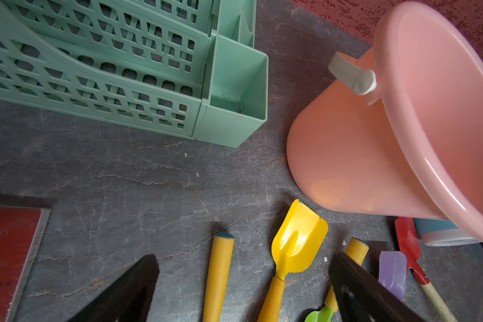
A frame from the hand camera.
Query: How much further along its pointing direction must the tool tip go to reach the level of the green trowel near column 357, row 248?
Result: 12.4 cm
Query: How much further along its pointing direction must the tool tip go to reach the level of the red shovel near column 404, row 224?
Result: 20.2 cm
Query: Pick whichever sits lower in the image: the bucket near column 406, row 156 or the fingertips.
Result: the fingertips
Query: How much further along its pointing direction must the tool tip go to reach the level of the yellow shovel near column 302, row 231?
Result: 13.3 cm
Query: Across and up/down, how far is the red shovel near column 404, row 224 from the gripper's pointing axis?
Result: 31.7 cm to the right / 17.9 cm down
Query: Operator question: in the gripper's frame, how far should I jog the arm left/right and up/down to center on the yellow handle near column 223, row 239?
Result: 2.4 cm to the left / 8.6 cm down
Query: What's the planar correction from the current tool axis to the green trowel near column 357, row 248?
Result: 17.2 cm to the right / 14.7 cm down
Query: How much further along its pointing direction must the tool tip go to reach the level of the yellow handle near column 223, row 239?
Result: 8.8 cm
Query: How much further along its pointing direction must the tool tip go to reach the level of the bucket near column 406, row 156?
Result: 4.9 cm
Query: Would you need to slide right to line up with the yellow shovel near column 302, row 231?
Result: yes
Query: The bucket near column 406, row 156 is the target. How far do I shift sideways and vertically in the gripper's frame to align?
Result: 11.1 cm to the right / 3.5 cm up
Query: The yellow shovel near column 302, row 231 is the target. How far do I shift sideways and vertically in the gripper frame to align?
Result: 8.7 cm to the right / 12.3 cm down
